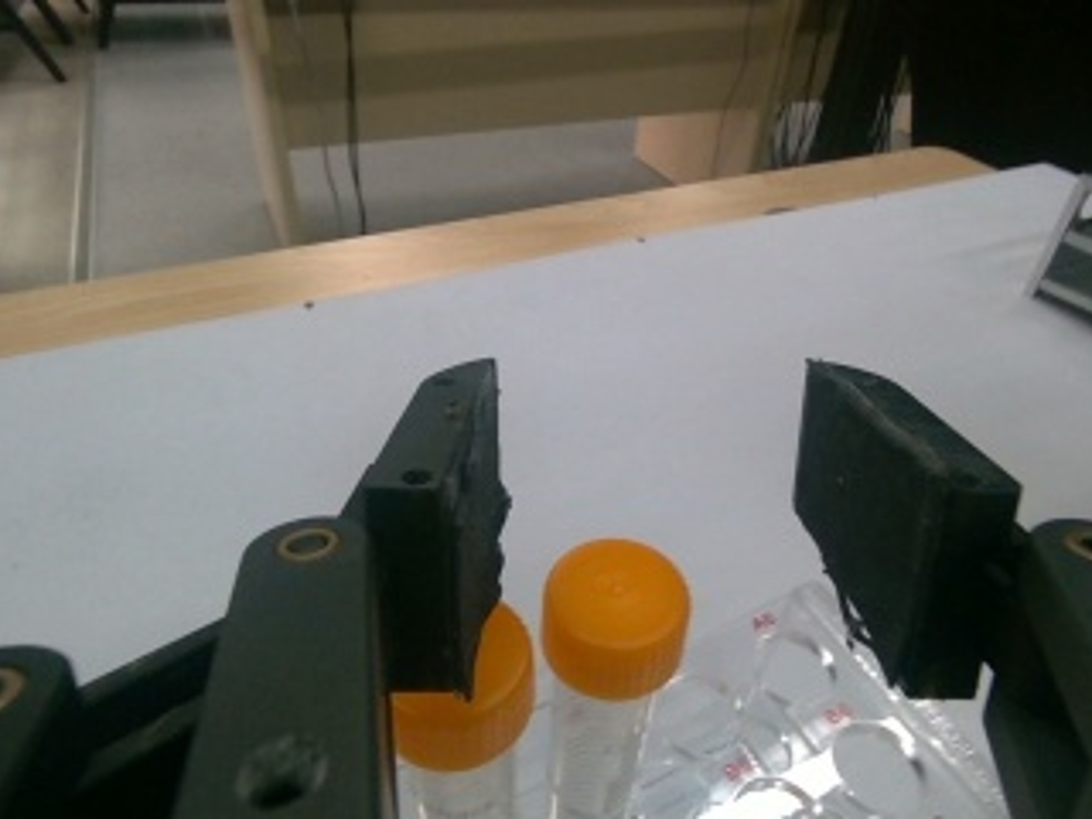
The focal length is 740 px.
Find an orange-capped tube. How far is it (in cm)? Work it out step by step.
Location: (615, 602)
Edges: (557, 679), (670, 679)
Apparent size = 670 - 557 = 113 px
Physical size ≈ 1.6 cm
Distance = focal length * physical size / apparent size = 740 * 1.6 / 113 = 10.5 cm
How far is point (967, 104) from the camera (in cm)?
133.1
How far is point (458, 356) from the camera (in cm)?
35.2
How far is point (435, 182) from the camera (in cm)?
220.3
